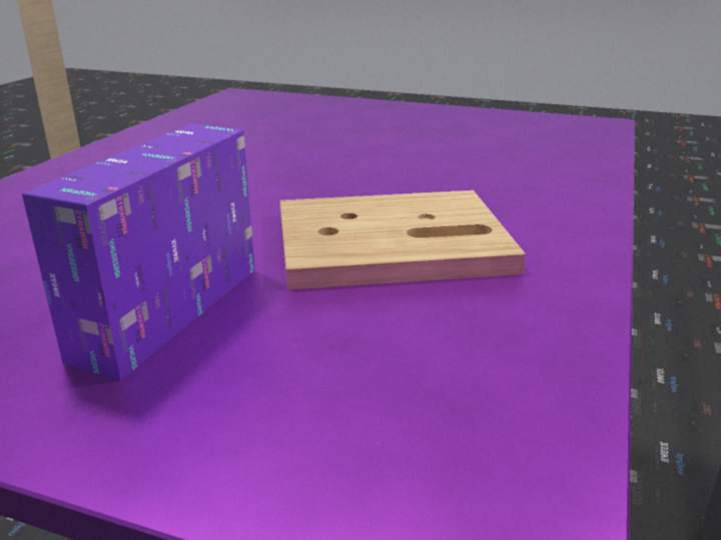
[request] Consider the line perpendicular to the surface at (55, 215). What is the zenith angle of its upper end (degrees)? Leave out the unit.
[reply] 90
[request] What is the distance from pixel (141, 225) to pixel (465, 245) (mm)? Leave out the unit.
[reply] 302
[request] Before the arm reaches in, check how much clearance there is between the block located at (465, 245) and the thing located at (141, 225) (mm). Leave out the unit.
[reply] 29
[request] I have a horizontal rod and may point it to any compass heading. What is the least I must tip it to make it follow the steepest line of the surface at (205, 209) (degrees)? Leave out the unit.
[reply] 90
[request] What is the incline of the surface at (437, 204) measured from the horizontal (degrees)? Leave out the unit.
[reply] 0
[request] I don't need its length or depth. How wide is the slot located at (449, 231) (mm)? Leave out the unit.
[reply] 26
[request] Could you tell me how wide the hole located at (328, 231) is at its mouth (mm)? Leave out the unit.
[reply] 21
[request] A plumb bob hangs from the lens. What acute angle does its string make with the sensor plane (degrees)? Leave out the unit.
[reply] 27
